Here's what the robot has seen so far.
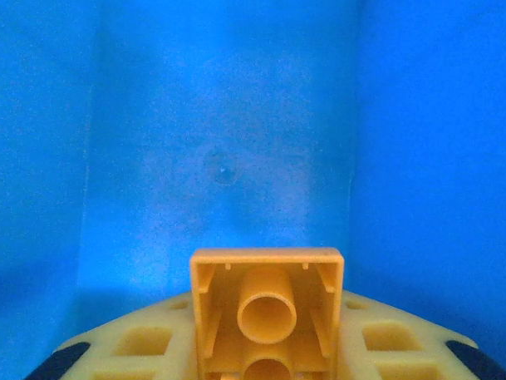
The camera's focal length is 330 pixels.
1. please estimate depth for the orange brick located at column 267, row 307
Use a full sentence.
The camera sees the orange brick located at column 267, row 307 at a depth of 2.9 inches.
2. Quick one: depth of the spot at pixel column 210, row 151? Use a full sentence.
Measured from the camera, the spot at pixel column 210, row 151 is 6.1 inches away.
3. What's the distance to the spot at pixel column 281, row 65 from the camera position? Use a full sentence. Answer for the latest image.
As far as I can tell, the spot at pixel column 281, row 65 is 6.2 inches from the camera.
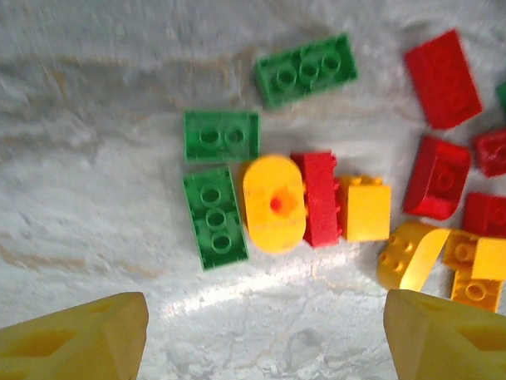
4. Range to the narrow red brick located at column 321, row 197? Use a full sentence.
The narrow red brick located at column 321, row 197 sits 8.4 inches from the camera.
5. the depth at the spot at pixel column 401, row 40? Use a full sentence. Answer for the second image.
The spot at pixel column 401, row 40 lies at roughly 9.5 inches from the camera.
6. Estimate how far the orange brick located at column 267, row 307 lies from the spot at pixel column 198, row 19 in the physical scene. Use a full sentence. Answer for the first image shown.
The spot at pixel column 198, row 19 and the orange brick located at column 267, row 307 are 5.5 inches apart.
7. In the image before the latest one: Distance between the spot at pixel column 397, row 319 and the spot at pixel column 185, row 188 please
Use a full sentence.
The segment joining the spot at pixel column 397, row 319 and the spot at pixel column 185, row 188 has a length of 4.3 inches.
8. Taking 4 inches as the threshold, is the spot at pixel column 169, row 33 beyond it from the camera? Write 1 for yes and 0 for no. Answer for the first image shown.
1
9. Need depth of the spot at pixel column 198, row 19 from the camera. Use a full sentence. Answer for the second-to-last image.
Along the camera's viewing axis, the spot at pixel column 198, row 19 is 6.2 inches out.
